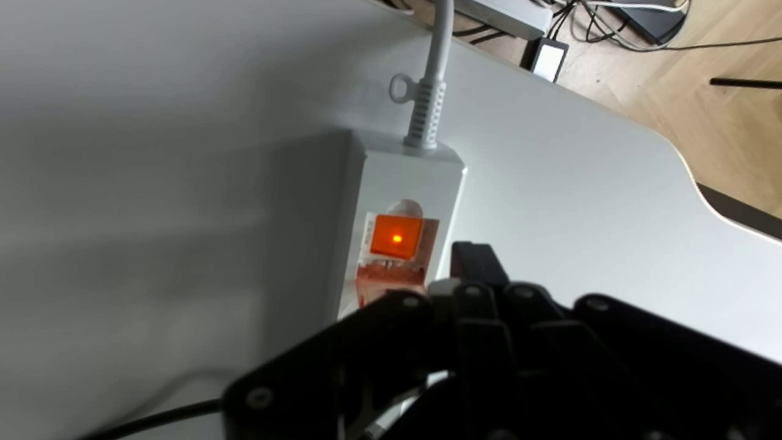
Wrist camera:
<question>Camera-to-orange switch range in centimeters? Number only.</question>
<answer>20.4</answer>
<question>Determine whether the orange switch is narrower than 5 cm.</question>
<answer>Yes</answer>
